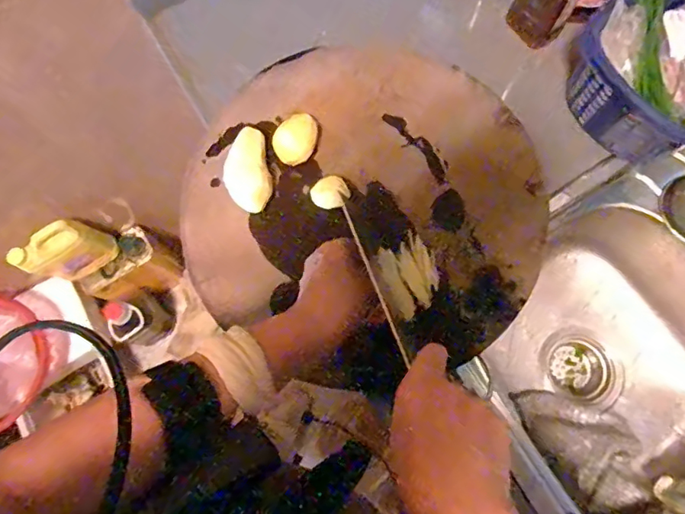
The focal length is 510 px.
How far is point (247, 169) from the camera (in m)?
0.50
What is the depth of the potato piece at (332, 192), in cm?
51.1
